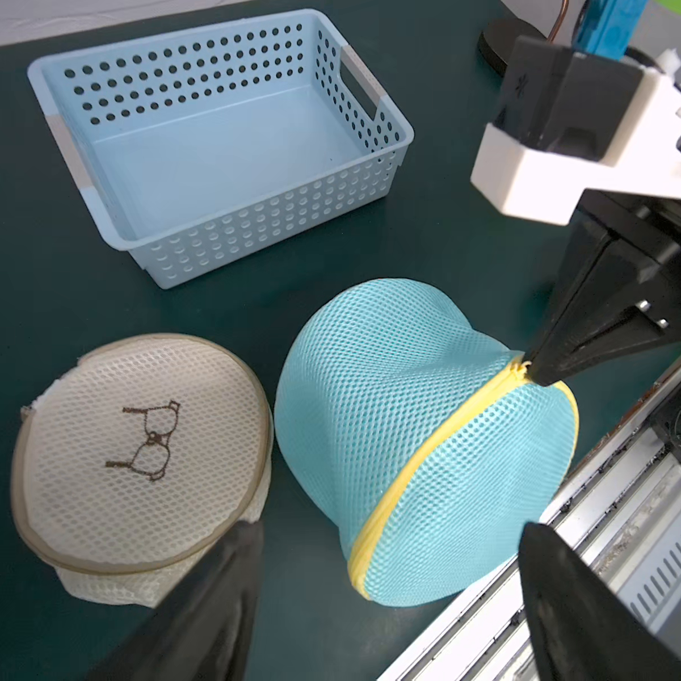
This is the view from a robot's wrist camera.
Query: The yellow zipper near [508, 379], left of the hand or right of it?
a: left
b: right
Result: b
Query: Give me the side offset to the laundry bag near [428, 445], measured from the fingertips. No need to be exact.
Result: right 2 cm
Query: Need depth of the laundry bag near [428, 445] from the camera.
a: 30 cm
b: 10 cm
c: 50 cm
d: 17 cm
Result: d
Query: Compute the distance along the gripper's forward axis from the finger tips to the yellow zipper near [508, 379].
a: 2 cm
b: 9 cm
c: 20 cm
d: 4 cm
Result: b
